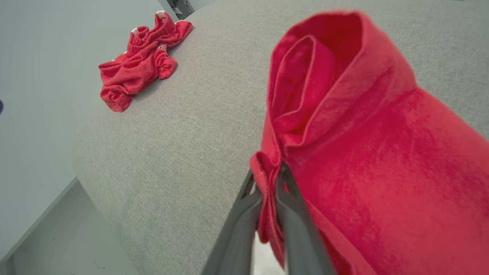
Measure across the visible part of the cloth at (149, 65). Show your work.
Physical span ≈ 7.7 cm
Opposite edges: (128, 44), (163, 78)
Span in the image = √((163 - 128)² + (78 - 44)²) = 49 px
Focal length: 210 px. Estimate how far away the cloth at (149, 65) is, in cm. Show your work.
Depth = focal length · physical span / span in the image = 210 · 7.7 / 49 = 33.0 cm
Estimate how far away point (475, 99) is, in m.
0.17
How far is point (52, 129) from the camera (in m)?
0.73
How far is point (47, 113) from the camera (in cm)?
70.1
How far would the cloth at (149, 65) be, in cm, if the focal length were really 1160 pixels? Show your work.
Depth = focal length · physical span / span in the image = 1160 · 7.7 / 49 = 182.3 cm
